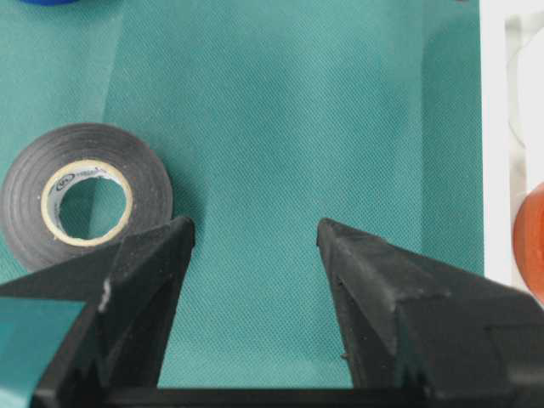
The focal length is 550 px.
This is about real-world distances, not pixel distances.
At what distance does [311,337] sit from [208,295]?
0.161 feet

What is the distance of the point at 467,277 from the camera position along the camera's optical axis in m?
0.100

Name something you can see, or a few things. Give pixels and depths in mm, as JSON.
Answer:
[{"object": "black roll", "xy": [83, 195], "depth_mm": 247}]

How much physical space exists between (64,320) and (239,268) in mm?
168

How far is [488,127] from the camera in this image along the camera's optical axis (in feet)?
0.757

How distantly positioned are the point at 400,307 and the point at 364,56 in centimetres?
20.8

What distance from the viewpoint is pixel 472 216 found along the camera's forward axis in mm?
265

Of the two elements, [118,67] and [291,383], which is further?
[118,67]

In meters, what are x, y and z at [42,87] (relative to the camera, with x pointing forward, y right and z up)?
(0.256, -0.104, 0.058)

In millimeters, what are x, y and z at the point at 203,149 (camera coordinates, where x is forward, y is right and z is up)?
(258, -30, 29)

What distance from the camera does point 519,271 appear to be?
10.21 inches

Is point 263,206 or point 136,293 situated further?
point 263,206

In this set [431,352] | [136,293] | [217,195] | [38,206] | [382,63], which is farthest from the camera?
[382,63]

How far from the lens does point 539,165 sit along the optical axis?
0.273m

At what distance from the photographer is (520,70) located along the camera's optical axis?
0.283 m

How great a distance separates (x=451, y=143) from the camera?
0.272 metres

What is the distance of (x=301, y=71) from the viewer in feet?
0.891

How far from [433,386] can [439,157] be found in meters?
0.205
